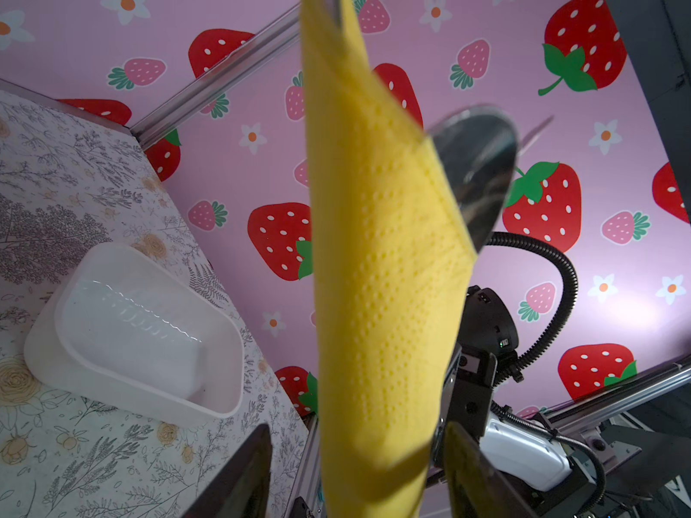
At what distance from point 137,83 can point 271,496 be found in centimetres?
72.1

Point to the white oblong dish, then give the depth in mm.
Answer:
(104, 385), 293 mm

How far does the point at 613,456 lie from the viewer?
59.1cm

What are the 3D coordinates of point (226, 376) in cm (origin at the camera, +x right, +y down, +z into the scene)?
(-18.4, 17.3, 45.7)

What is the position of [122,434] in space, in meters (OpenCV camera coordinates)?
(-0.247, 0.184, 0.328)

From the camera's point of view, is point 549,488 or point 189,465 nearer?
point 549,488

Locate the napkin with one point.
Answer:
(378, 268)

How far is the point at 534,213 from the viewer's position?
595mm

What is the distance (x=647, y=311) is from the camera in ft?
1.95

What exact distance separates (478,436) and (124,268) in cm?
43.6

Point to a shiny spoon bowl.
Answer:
[473,171]

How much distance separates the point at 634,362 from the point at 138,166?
1.12 m

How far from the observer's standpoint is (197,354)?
0.48 m

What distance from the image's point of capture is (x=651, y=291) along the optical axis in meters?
0.59

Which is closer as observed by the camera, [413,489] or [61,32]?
[413,489]

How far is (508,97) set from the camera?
0.58 meters

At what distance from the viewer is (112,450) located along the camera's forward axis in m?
0.31

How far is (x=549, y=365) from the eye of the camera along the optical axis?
2.104 feet

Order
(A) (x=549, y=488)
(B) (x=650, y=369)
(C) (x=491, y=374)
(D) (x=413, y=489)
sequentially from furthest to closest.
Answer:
(B) (x=650, y=369) → (A) (x=549, y=488) → (C) (x=491, y=374) → (D) (x=413, y=489)

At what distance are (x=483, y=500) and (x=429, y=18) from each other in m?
0.73
